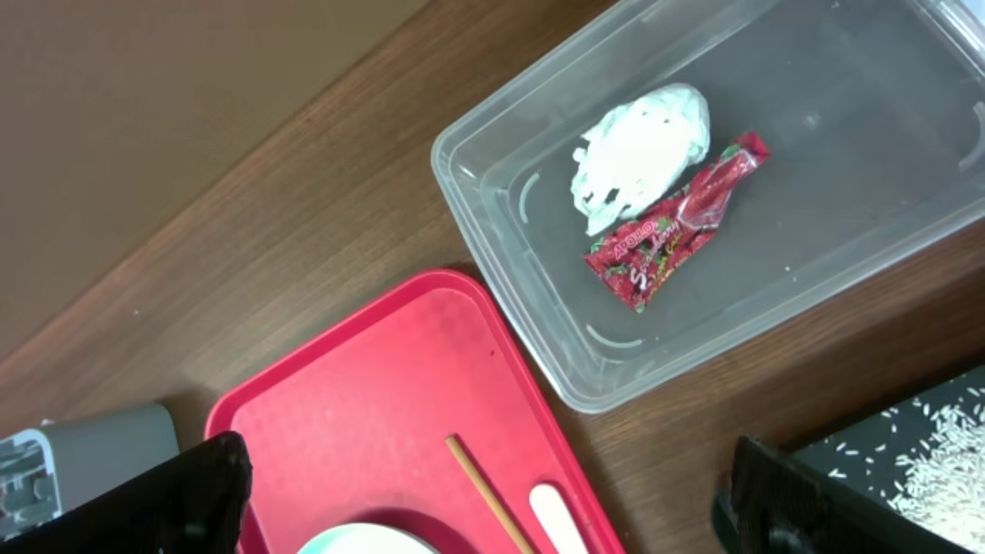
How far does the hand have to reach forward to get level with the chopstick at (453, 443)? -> about 22.3 cm
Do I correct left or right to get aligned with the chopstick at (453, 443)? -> left
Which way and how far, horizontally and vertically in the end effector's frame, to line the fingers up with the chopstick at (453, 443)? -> left by 2.8 cm and down by 20.5 cm
